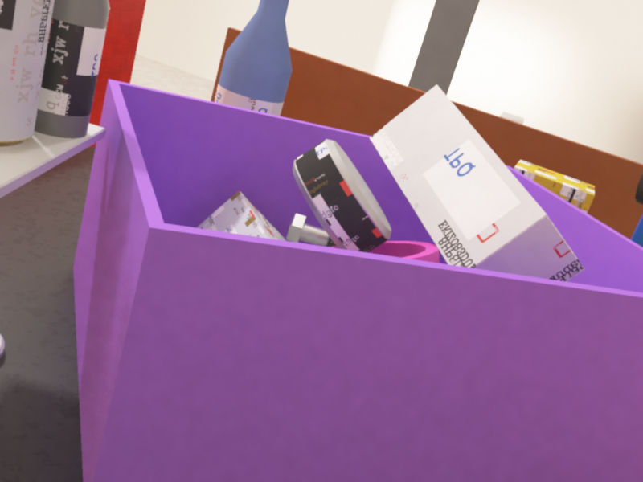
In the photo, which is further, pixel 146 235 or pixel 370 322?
pixel 370 322

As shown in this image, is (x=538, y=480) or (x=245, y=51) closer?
(x=538, y=480)

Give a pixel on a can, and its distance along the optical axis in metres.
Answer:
(341, 198), 0.484 metres

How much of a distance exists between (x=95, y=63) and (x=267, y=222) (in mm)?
211

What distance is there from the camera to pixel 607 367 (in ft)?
1.52

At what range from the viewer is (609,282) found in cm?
59.1

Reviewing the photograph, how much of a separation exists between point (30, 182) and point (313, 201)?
1.435 ft

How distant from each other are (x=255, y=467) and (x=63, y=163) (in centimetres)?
58.9

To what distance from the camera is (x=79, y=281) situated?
1.876ft

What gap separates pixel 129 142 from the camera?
439mm

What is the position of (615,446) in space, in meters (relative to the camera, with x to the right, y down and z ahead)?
(0.202, 0.141, 0.501)

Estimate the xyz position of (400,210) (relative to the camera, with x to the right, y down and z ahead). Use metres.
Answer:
(0.078, -0.030, 0.714)

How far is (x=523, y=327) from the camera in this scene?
42.6 centimetres

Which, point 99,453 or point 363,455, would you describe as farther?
point 363,455

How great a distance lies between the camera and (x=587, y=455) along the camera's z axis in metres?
0.49

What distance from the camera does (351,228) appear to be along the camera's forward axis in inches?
19.31

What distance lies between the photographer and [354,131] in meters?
1.26

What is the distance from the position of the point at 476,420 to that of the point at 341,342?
117 millimetres
